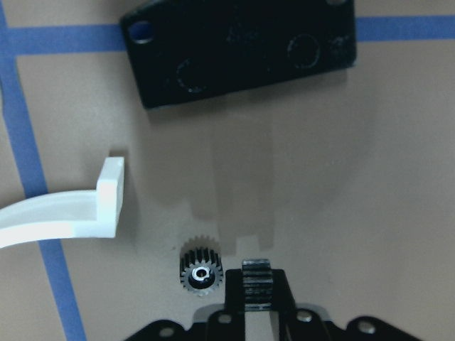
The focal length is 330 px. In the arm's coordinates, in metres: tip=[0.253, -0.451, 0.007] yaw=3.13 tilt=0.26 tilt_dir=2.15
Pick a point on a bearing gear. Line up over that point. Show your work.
Bearing gear: pixel (201, 268)
Going straight down, the gripper lands at: (254, 289)
Gap right in the picture ≈ -0.025 m
Gap up in the picture ≈ 0.010 m
Picture right, in the arm's axes = (cos(yaw), sin(yaw)) = (cos(3.13), sin(3.13)) = (-1.000, 0.012)
Picture up, in the arm's axes = (-sin(yaw), cos(yaw)) = (-0.012, -1.000)
Move = gap right × picture right + gap up × picture up = -0.025 × (-1.000, 0.012) + 0.010 × (-0.012, -1.000) = (0.025, -0.010) m
Target = tip + move = (0.253, -0.451) + (0.025, -0.010) = (0.278, -0.461) m
Distance to move = √(0.025² + (-0.010)²) = 0.027 m
Lined up before moving (within 0.02 m)? 0.027 ≥ 0.02, so no
